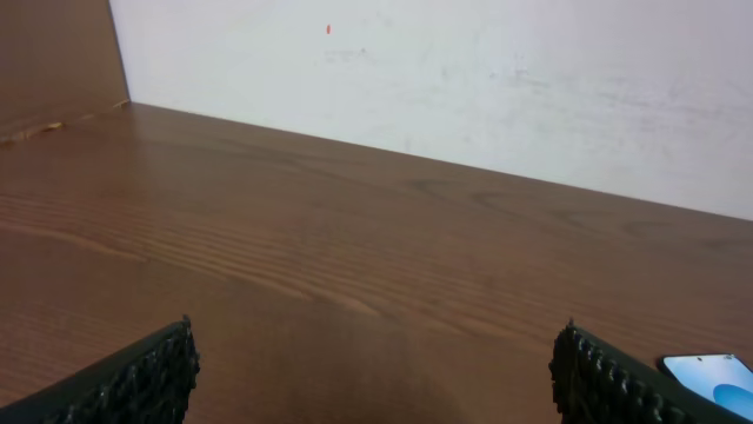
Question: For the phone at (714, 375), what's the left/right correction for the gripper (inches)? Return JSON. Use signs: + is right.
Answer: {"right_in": 10.5}

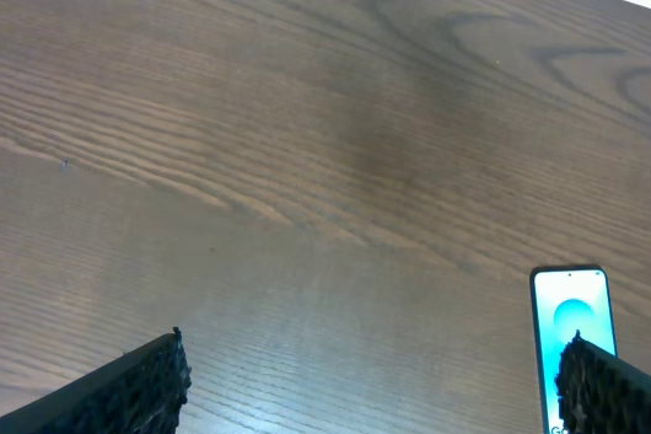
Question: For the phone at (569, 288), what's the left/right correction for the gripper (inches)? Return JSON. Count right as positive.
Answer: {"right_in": 7.2}

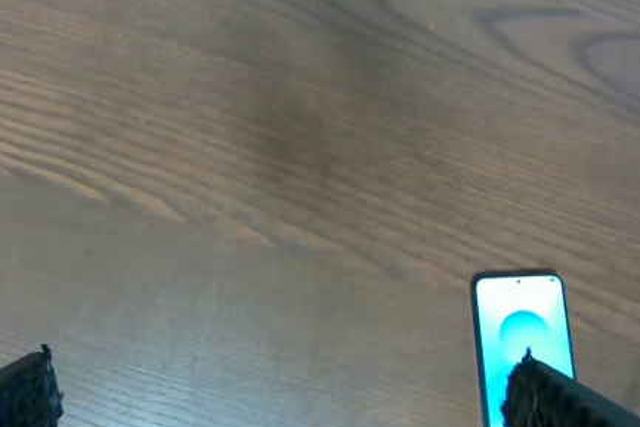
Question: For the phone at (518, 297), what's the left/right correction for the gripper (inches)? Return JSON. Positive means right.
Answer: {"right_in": 7.2}

